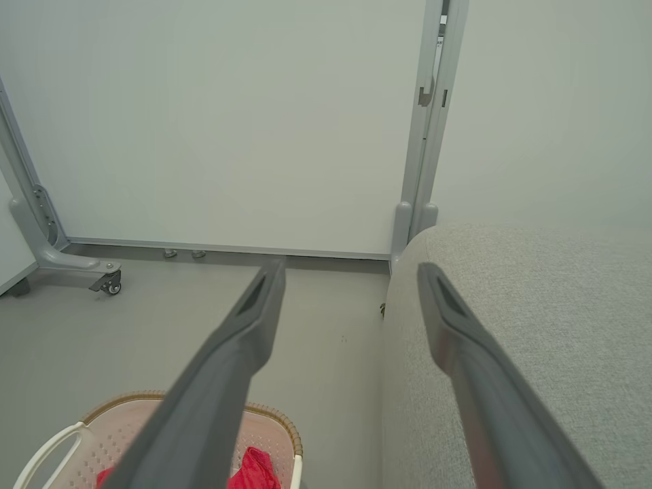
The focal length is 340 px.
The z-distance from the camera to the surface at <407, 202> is 32.9 inches.
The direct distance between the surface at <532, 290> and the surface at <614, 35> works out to 25.5 inches.
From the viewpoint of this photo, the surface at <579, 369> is 10.0 inches away.
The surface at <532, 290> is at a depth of 13.4 inches.
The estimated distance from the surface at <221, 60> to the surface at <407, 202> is 21.0 inches.
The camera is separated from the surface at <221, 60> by 27.9 inches.
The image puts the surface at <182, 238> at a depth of 37.1 inches.
